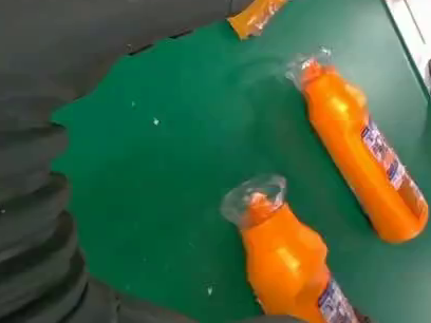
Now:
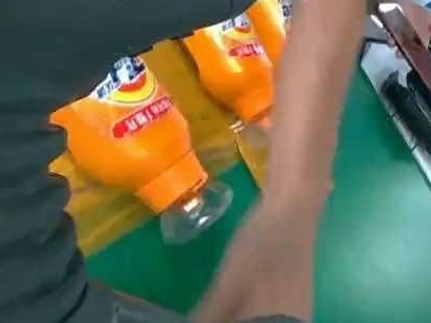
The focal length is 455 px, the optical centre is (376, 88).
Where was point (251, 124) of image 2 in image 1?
out of view
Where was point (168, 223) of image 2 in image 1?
hidden
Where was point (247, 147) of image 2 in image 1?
out of view
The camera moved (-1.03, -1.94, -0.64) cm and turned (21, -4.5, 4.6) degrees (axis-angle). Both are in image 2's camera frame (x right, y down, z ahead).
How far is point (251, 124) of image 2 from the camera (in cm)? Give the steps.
In image 1: out of view, so can't triangulate
Depth by eye ≈ 51.2 cm
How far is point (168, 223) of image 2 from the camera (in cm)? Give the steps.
In image 1: hidden, so can't triangulate
Depth by eye ≈ 35.5 cm
